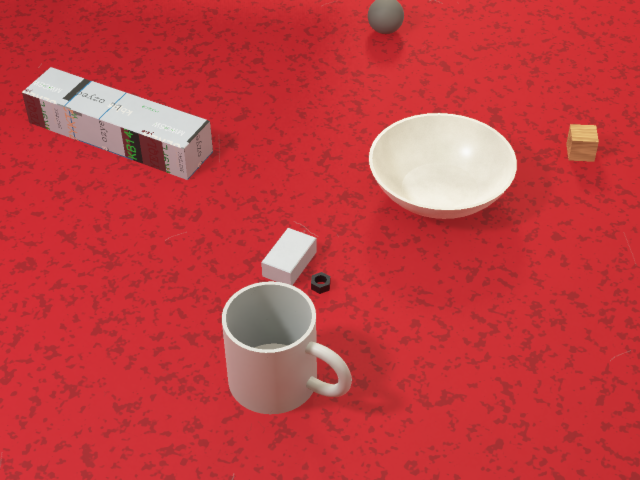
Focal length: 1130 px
What's the depth of the ball at (385, 16) in this frame in m? Format: JSON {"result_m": 1.208}
If I'm looking through this camera, how far away is the bowl at (442, 164) in m? Format: JSON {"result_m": 1.077}
Which is closer to where the photo was taken from, the block at (289, 257) or the mug at (280, 368)? Format: JSON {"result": "mug"}
Along the optical axis, what's the offset from the spot at pixel (308, 287) to the spot at pixel (478, 84) in m? Format: JSON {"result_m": 0.201}
Depth of the spot at pixel (275, 416) from the viewer in m? Format: JSON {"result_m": 0.875}
If you stretched a string from the mug at (280, 368) straight to the block at (289, 257), how long would it be in m? Format: JSON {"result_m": 0.155}
Estimate the distance that separates the spot at pixel (275, 416) and the bowl at (442, 164). (in m) Format: JSON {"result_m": 0.328}
Where along the depth axis is the spot at pixel (6, 234), counting from the camera in m? Format: JSON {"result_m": 1.020}
